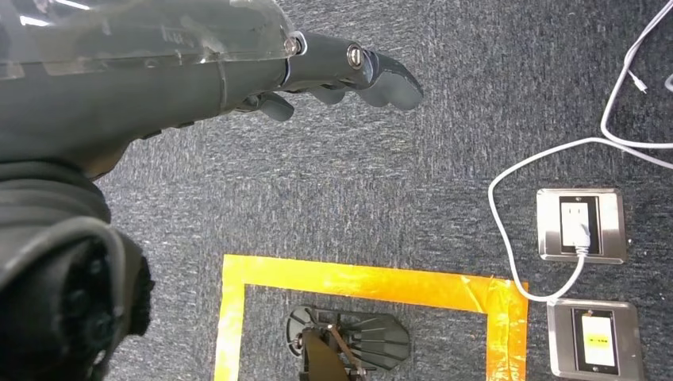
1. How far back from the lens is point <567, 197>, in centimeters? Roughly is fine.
about 65 centimeters
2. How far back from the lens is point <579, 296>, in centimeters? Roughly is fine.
about 63 centimeters
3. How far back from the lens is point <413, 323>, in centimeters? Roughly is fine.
about 73 centimeters
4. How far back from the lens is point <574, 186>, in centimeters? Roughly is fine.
about 66 centimeters
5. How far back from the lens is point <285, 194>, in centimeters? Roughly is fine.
about 88 centimeters
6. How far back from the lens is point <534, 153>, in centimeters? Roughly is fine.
about 69 centimeters
